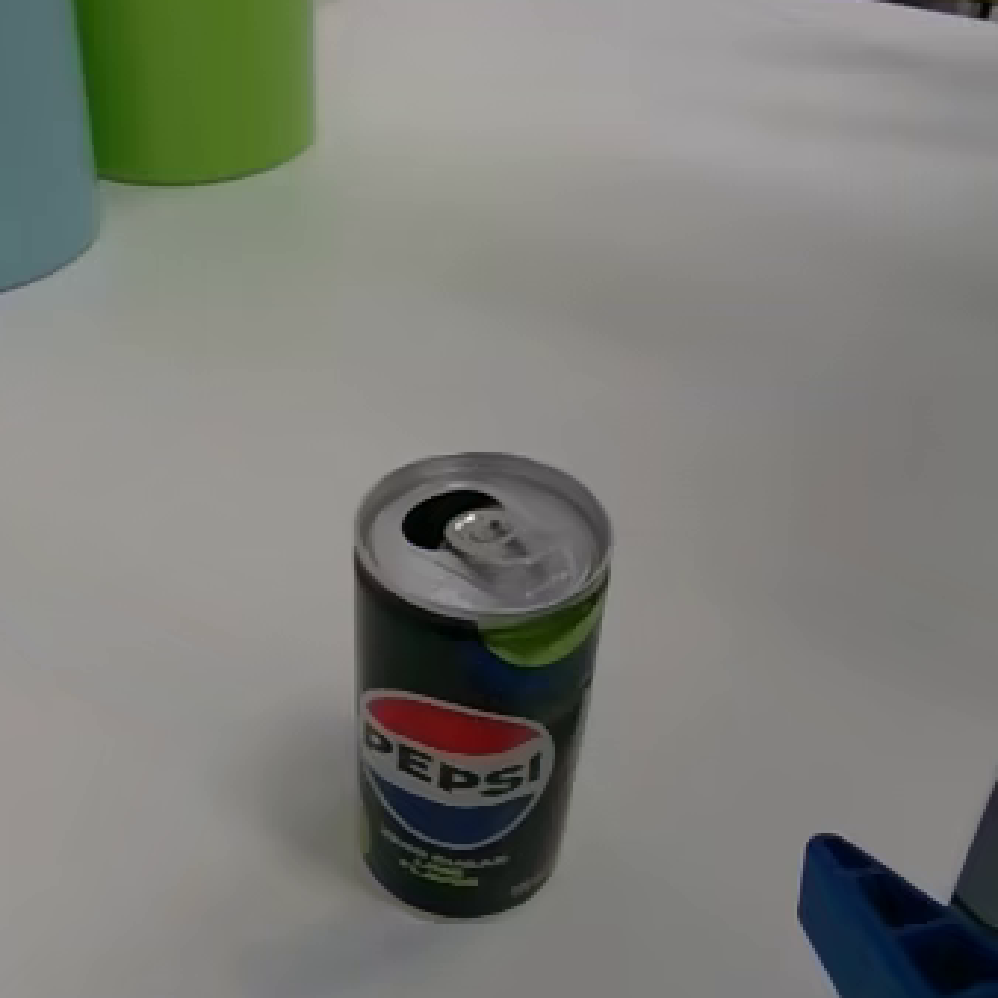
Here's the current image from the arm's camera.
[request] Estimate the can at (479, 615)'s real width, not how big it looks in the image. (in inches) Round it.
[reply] About 2in, judging by the image.
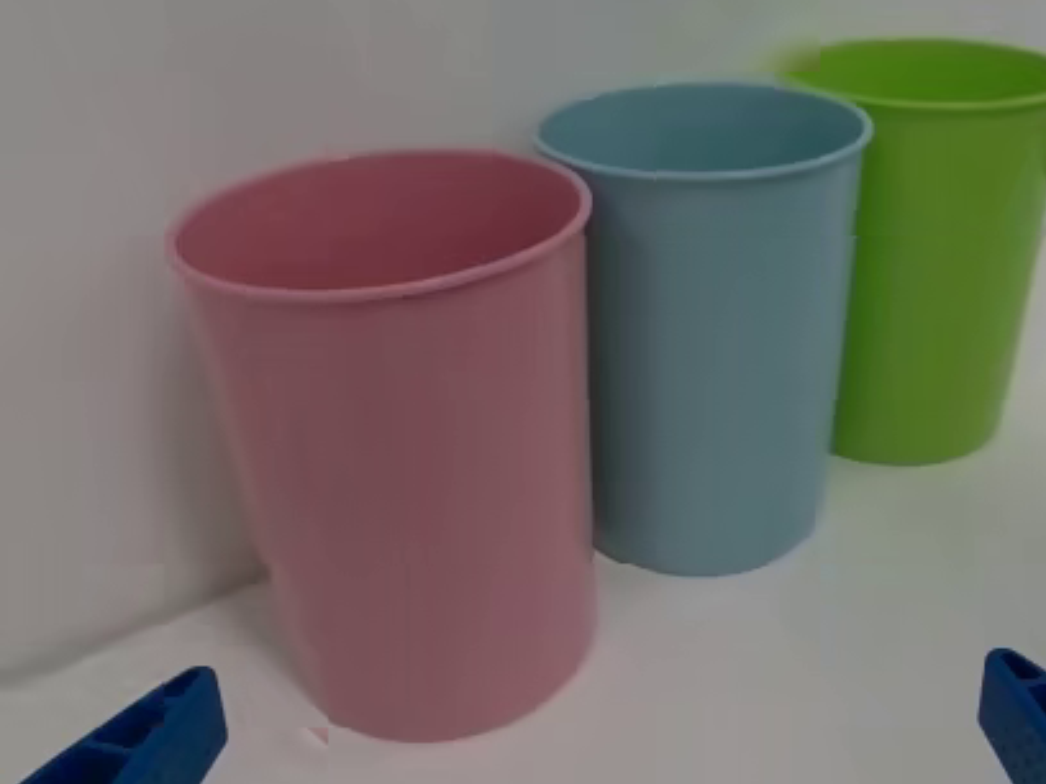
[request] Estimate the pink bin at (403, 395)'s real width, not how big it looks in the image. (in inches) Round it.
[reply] About 6in, judging by the image.
